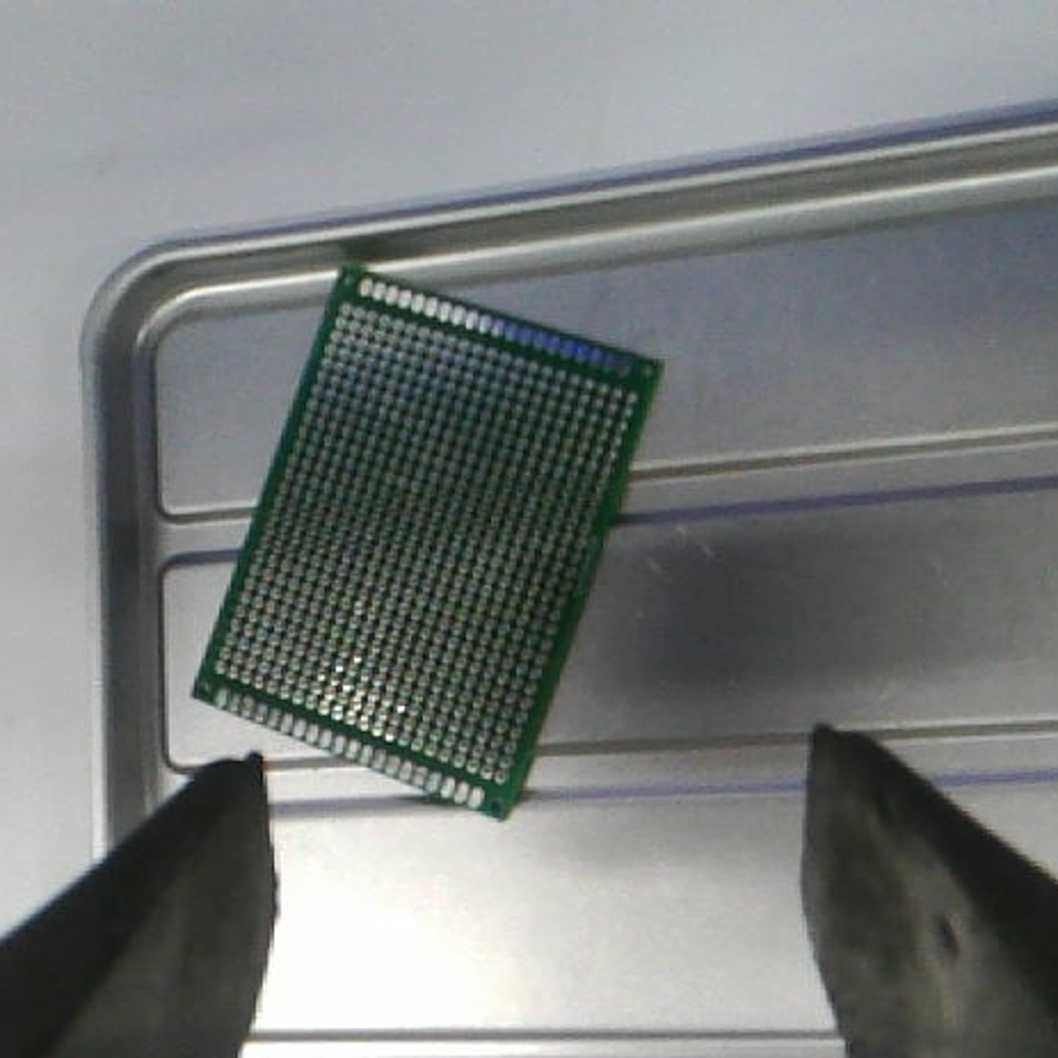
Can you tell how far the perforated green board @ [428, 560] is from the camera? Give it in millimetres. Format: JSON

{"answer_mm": 187}

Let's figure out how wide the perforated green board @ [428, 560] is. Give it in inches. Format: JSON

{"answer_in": 2.3}

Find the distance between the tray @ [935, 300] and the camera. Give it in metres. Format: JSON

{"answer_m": 0.173}

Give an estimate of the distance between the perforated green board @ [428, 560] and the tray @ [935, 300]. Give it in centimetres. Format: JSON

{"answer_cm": 9.0}

